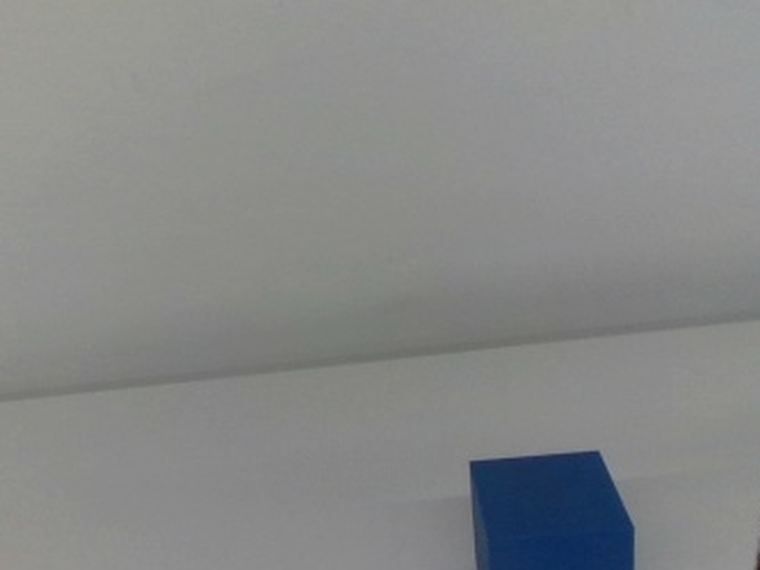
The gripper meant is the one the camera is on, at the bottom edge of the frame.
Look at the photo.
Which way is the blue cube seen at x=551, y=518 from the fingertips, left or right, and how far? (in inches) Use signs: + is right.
+3.1
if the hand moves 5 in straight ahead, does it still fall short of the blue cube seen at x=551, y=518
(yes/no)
yes
